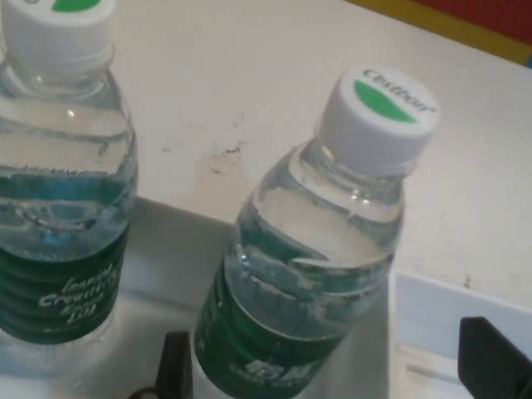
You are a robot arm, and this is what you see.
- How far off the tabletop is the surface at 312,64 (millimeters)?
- 0 millimetres.
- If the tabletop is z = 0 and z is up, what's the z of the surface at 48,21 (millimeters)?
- 182 millimetres.
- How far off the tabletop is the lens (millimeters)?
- 281 millimetres.
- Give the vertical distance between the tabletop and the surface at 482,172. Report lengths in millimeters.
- 0 millimetres.
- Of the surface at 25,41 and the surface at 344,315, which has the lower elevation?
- The surface at 344,315.
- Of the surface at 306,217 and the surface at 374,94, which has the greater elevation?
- The surface at 374,94.
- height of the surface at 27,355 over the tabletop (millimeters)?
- 22 millimetres.
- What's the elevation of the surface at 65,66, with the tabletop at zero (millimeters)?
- 169 millimetres.
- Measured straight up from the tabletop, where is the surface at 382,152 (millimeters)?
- 177 millimetres.
